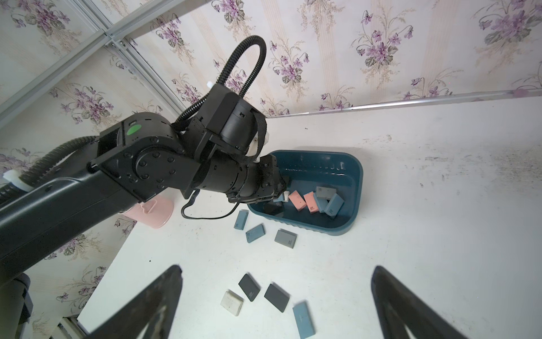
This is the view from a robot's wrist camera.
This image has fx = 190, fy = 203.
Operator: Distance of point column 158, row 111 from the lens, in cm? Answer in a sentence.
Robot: It's about 78.0 cm away.
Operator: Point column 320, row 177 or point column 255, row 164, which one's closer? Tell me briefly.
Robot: Should be point column 255, row 164.
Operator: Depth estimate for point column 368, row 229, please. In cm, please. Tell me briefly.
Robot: 37.2 cm.
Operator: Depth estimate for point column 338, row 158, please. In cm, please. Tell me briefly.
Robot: About 42.1 cm.
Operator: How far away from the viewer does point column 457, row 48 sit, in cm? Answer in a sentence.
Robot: The depth is 40.8 cm.
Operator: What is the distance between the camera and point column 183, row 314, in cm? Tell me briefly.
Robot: Somewhere near 42.4 cm.
